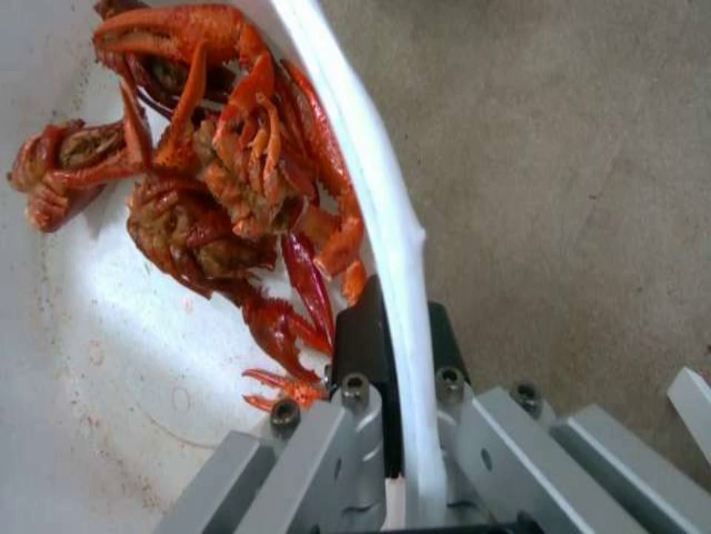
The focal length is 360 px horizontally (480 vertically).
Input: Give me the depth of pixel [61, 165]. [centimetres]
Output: 16.3 centimetres
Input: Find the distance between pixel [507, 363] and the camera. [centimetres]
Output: 73.4 centimetres
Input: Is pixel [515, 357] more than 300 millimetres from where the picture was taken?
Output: yes
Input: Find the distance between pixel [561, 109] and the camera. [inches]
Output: 25.8 inches
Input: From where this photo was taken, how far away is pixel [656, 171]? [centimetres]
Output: 62.3 centimetres
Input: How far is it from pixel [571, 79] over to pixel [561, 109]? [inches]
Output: 1.6 inches
